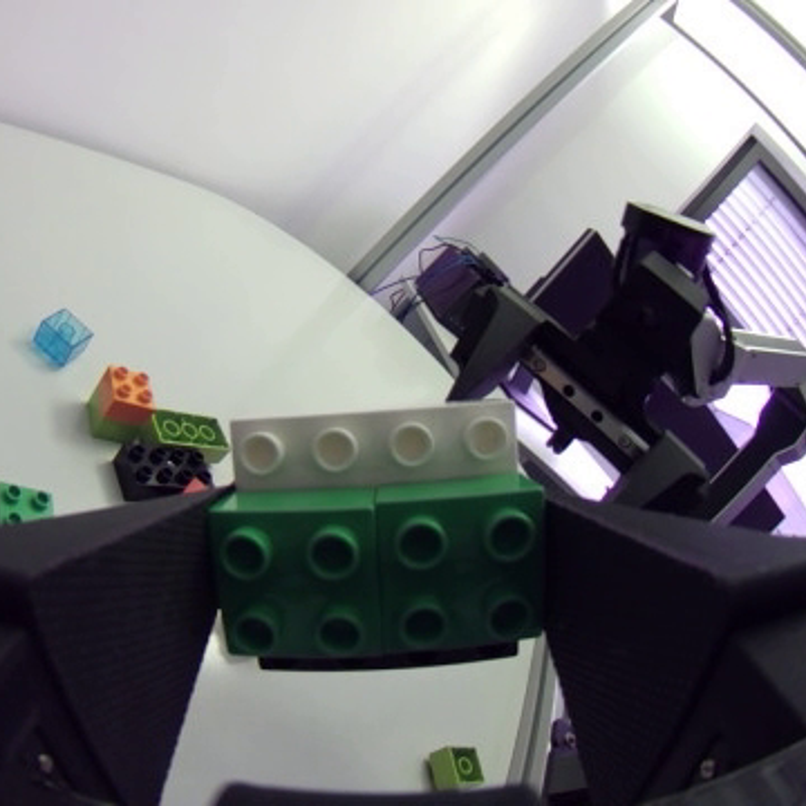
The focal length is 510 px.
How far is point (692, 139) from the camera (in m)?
1.936
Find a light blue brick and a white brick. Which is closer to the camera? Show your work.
Light blue brick: pixel (63, 334), depth ≈ 30.8 cm
White brick: pixel (377, 446), depth ≈ 11.3 cm
Comparison: 11.3 < 30.8
Closer: white brick
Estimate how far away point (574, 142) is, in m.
2.113
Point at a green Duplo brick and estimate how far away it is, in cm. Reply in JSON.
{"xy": [366, 580], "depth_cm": 9.5}
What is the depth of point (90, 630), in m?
0.052
